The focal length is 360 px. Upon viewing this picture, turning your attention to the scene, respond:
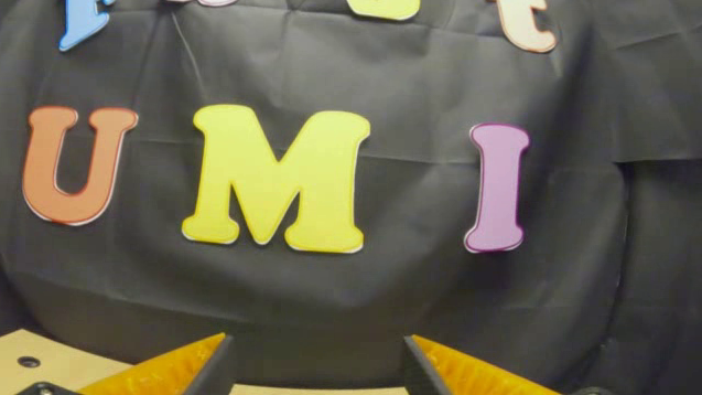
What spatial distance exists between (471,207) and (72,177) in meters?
0.842

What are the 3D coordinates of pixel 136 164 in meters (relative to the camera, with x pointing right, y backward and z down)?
(-0.426, -0.607, -0.070)

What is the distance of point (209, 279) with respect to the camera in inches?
23.81

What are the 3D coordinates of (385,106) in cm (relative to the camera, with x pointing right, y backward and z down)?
(7.4, -71.9, -21.6)

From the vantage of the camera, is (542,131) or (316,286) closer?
(316,286)

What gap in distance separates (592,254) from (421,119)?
0.580 metres

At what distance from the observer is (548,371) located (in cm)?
69.7

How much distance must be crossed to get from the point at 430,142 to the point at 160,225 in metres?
0.574

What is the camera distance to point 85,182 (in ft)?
1.896

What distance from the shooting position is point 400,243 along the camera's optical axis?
0.671 meters

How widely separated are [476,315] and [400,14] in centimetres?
82.1

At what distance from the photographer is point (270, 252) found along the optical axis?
2.081 feet

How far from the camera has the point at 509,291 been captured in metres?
0.714

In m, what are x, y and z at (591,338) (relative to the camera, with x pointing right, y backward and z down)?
(0.652, -0.713, 0.429)

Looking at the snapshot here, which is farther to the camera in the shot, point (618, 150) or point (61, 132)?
point (618, 150)

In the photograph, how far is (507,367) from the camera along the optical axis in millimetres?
698

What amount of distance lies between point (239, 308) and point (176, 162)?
1.116 ft

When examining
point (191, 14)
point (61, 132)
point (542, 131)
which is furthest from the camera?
point (542, 131)

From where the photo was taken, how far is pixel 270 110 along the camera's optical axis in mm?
671

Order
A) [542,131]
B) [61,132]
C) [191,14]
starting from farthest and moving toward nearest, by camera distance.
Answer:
[542,131], [191,14], [61,132]

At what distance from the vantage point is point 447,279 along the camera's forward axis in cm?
68.4

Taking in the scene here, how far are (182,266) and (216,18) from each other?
2.028 feet
